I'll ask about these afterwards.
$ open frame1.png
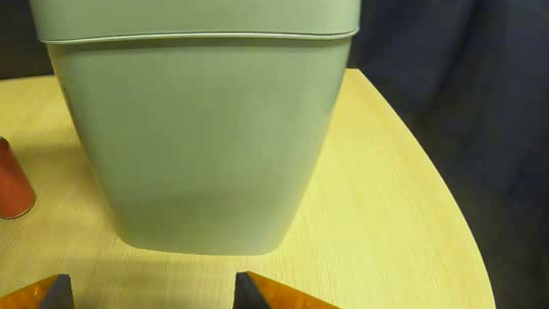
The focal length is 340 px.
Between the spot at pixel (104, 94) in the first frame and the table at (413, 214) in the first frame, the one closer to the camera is the spot at pixel (104, 94) in the first frame.
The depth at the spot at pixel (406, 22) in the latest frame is 54.6 centimeters.
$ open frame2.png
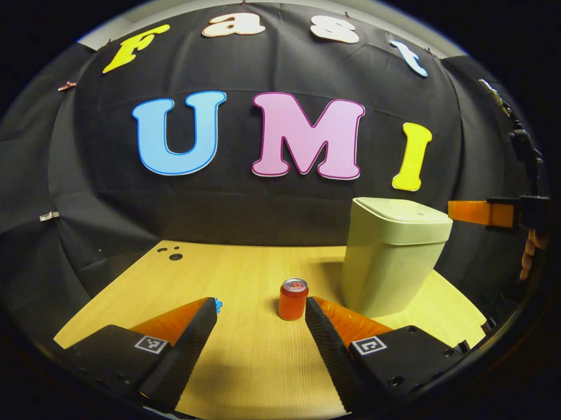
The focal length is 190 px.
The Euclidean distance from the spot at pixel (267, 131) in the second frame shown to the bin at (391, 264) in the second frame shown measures 52.4 centimeters.
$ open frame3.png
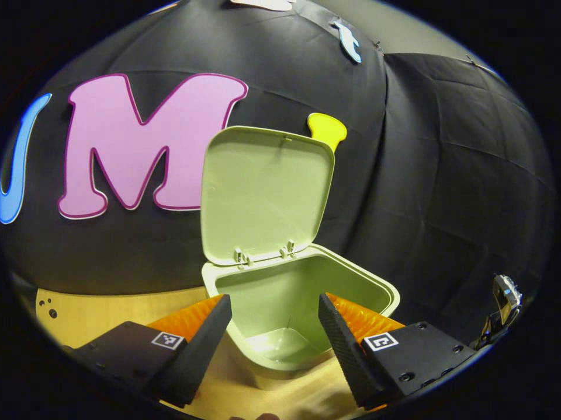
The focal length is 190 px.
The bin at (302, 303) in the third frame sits 34.1 centimeters from the camera.
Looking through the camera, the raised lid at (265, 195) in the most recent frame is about 23.8 centimeters away.
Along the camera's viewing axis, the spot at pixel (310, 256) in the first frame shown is 31.6 centimeters out.
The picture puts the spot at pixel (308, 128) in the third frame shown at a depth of 41.7 centimeters.
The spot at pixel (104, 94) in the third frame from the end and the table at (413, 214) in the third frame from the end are 36.2 centimeters apart.
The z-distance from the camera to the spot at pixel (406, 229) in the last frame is 58.9 centimeters.
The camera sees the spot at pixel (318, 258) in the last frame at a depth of 29.6 centimeters.
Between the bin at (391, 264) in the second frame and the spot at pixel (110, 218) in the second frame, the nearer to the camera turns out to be the bin at (391, 264) in the second frame.
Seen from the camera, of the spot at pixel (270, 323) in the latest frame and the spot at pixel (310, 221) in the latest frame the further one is the spot at pixel (270, 323) in the latest frame.
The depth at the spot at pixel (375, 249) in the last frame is 69.6 centimeters.
